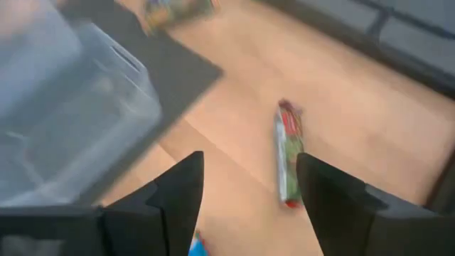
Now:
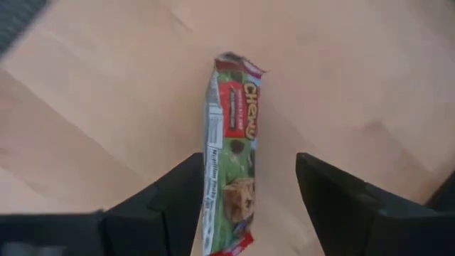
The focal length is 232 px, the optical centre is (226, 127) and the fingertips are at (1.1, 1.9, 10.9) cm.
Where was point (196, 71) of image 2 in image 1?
[269, 111]
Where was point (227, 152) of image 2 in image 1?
[288, 141]
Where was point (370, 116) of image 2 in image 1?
[368, 131]
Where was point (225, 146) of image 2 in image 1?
[287, 138]
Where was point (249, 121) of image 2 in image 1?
[297, 127]
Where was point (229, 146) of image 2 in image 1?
[289, 138]
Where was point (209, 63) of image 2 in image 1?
[275, 105]
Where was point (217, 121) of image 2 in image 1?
[282, 129]
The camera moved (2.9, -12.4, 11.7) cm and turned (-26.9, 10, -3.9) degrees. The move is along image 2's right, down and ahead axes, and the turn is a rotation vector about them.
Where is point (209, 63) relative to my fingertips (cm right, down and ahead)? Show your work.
In image 1: (275, 105)
Lens distortion: small
With the camera's turn undone = (275, 105) rotated by (26.9, -10, 3.9) degrees = (244, -15)
Parallax in y = -15 - 63 = -78 px
Pixels from centre = -15 - 127 = -142 px
Depth = (focal length · move down - pixels from centre · move ahead) / parallax = (232 · (-12.4) - (-142) · 11.7) / (-78) = (-2876.8 - (-1661.4)) / (-78) = -1215.4 / (-78) = 15.6 cm
Right of the camera = (x - centre x) · depth / focal length = (209 - 226) · 15.6 / 232 = -1.1 cm
Down from the camera = (y - centre y) · depth / focal length = (63 - 127) · 15.6 / 232 = -4.3 cm
From the fingertips = (right, down, depth) - fingertips = (-1.1, -4.3, 15.6) - (1.1, 1.9, 10.9) = (-2.2, -6.2, 4.7) cm
Between the fingers? no
